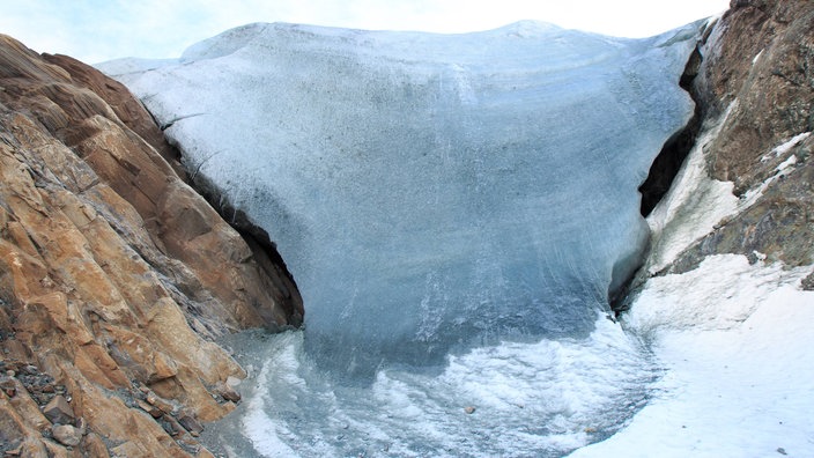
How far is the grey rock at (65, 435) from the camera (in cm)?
393.7
